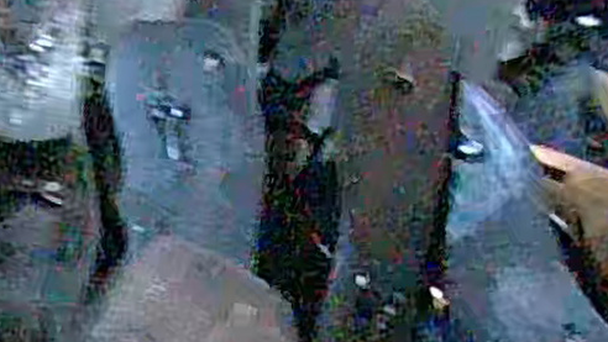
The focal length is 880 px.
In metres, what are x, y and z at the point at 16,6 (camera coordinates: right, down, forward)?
(-0.171, -0.098, 0.519)

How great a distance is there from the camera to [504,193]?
0.55 meters

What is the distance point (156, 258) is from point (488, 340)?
0.668 ft

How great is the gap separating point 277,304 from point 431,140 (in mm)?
147

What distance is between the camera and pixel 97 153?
49.4cm

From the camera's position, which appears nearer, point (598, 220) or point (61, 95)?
point (61, 95)

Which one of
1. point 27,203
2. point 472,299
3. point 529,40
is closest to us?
point 27,203

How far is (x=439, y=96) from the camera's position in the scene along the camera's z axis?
568 mm

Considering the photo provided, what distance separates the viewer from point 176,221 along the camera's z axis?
49.3 cm

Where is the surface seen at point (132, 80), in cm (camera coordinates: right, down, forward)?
(-10.0, -5.3, 51.3)

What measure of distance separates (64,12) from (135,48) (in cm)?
4.9

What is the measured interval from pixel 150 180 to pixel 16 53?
0.352 ft

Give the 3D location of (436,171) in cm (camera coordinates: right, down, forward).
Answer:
(8.3, 0.0, 55.3)

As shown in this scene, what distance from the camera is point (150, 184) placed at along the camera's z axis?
0.49m

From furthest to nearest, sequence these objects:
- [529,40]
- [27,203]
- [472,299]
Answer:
[529,40], [472,299], [27,203]

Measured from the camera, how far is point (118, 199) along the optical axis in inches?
19.31

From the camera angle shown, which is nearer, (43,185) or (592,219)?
(43,185)

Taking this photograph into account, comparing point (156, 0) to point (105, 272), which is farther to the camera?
point (156, 0)

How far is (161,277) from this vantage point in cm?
48.5

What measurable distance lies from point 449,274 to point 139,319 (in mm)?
188

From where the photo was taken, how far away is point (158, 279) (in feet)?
1.59

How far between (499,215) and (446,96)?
0.273 feet

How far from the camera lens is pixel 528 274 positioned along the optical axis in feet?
1.76
